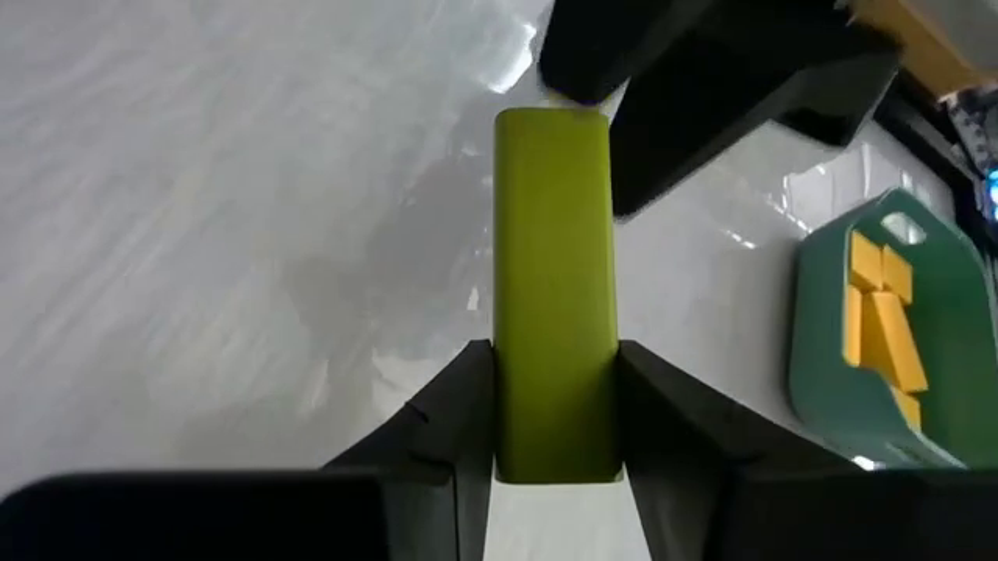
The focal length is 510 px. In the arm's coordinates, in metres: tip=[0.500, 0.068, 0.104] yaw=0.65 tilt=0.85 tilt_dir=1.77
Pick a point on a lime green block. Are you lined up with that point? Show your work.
Lime green block: pixel (554, 289)
Where the gripper would land if lowered straight down: (548, 368)
Gap right in the picture ≈ -0.007 m
Gap up in the picture ≈ 0.012 m
Picture right, in the arm's axes = (cos(yaw), sin(yaw)) = (cos(0.65), sin(0.65)) = (0.796, 0.605)
Picture up, in the arm's axes = (-sin(yaw), cos(yaw)) = (-0.605, 0.796)
Move = gap right · picture right + gap up · picture up = -0.007 · (0.796, 0.605) + 0.012 · (-0.605, 0.796) = (-0.013, 0.005) m
Target = tip + move = (0.500, 0.068) + (-0.013, 0.005) = (0.487, 0.073) m
Length of the move = √((-0.013)² + 0.005²) = 0.014 m
Lined up (within 0.02 m)? 0.014 < 0.02, so yes
